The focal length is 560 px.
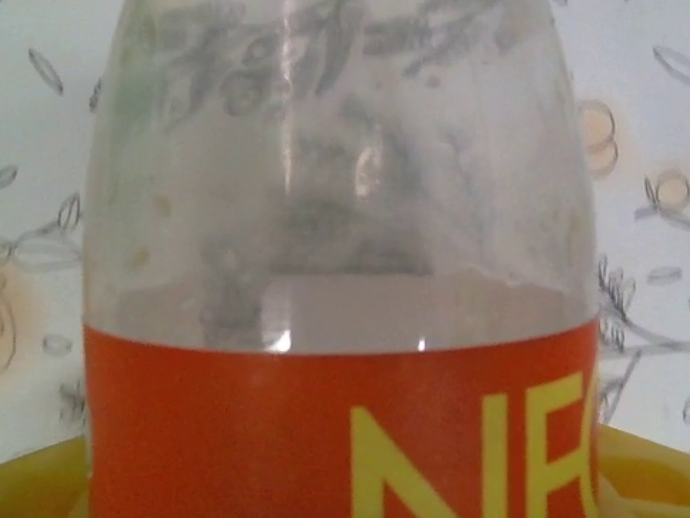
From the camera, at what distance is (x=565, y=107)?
101mm

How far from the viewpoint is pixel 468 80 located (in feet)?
0.32

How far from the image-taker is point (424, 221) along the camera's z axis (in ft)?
0.32

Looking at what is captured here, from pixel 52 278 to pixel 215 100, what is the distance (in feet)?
0.14

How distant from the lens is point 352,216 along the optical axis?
0.10 metres

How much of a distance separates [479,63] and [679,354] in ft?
0.22

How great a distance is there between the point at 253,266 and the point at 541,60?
64mm

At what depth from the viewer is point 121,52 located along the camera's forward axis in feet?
0.30

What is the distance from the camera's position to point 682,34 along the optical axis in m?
0.10

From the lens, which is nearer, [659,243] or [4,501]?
[4,501]

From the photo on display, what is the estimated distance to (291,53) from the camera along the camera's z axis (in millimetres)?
95

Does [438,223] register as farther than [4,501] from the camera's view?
Yes

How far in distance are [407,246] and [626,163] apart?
4.5 cm

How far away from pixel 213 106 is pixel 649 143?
8.0cm

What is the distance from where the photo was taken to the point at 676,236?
10.5cm

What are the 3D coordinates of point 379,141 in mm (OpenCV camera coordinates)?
(6, -20, 96)

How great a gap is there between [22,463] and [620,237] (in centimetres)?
10.4

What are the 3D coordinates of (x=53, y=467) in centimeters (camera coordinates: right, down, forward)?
(-3.9, 2.8, 7.4)

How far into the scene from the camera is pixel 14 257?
0.09 meters

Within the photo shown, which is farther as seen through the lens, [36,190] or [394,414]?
[36,190]

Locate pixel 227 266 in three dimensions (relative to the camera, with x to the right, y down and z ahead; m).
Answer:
(-0.020, 0.001, 0.094)
